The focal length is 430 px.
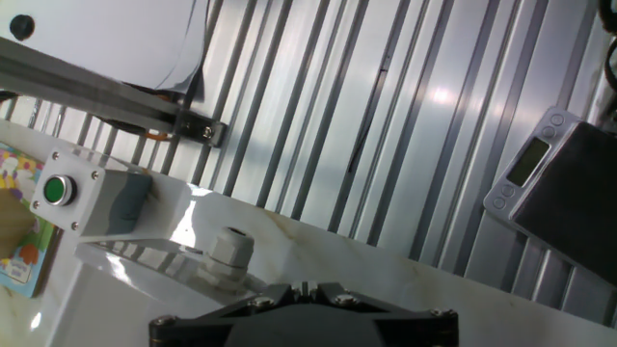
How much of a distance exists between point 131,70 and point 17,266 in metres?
0.26

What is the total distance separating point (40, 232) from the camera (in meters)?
0.50

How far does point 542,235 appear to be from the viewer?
0.36 metres

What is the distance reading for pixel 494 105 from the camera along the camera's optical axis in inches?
15.58

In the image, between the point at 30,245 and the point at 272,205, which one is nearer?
the point at 272,205

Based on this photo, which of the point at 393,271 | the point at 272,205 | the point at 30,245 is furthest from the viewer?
the point at 30,245

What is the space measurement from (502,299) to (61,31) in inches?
22.63

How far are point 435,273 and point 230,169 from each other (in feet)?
0.75

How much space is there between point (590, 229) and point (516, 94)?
0.422 feet

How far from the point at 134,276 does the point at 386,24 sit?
0.33m

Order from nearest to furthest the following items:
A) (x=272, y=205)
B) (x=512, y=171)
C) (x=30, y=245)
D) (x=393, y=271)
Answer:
(x=512, y=171), (x=393, y=271), (x=272, y=205), (x=30, y=245)

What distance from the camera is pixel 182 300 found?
236mm

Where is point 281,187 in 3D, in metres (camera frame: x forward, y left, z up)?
(0.444, 0.031, -0.018)

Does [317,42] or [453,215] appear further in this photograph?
[317,42]

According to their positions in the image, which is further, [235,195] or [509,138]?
[235,195]

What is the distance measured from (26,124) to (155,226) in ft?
0.74

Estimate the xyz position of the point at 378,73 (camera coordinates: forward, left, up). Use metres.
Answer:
(0.429, -0.066, 0.094)

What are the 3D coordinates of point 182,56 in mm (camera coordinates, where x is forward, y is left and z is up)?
(488, 144, 126)

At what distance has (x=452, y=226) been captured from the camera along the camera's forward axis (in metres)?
0.39

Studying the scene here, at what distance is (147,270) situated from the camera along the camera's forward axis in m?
0.24

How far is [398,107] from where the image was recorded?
1.376ft

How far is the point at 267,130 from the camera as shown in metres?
0.45

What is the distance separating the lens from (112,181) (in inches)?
16.73
